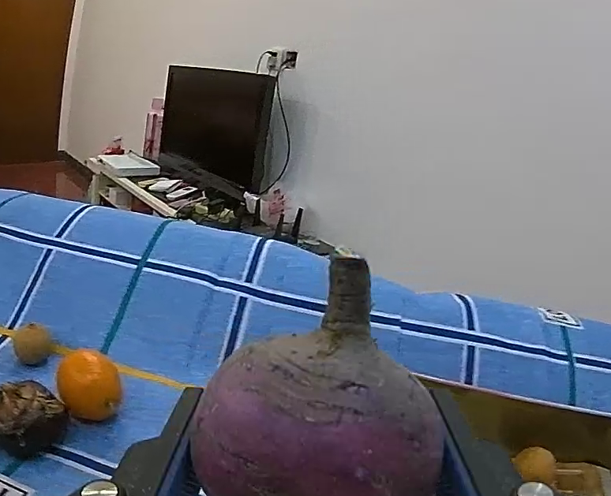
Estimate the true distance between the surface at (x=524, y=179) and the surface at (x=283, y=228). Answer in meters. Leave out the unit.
0.77
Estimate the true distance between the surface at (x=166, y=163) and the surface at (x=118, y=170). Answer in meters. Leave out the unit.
0.23
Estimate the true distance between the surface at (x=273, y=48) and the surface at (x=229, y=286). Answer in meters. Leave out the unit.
1.74
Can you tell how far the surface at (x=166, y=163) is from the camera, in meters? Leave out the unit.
2.21
